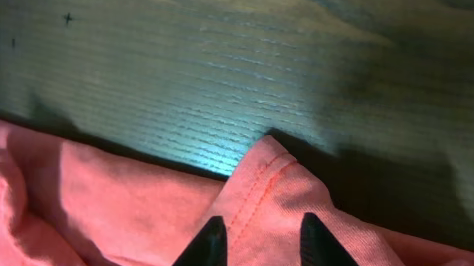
Question: how far left-right is the red fabric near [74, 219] relative to the hand
[cm]
Answer: left 9.4

